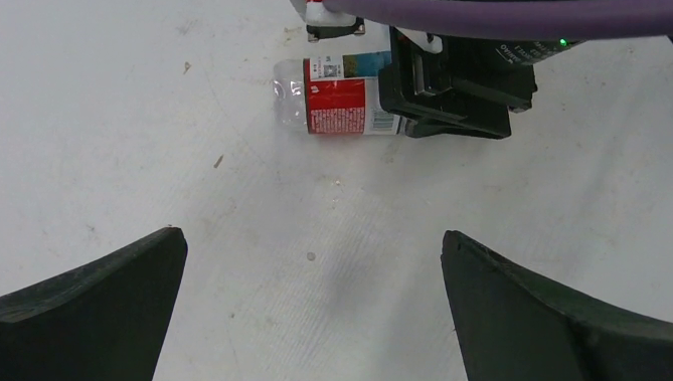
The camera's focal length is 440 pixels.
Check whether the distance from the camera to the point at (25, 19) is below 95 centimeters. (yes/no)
yes
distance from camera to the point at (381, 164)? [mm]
338 millimeters
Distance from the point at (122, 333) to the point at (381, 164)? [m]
0.255 meters
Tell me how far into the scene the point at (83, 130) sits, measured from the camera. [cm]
38.0 centimeters
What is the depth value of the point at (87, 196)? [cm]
36.9 centimeters
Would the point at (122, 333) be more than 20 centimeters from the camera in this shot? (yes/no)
no
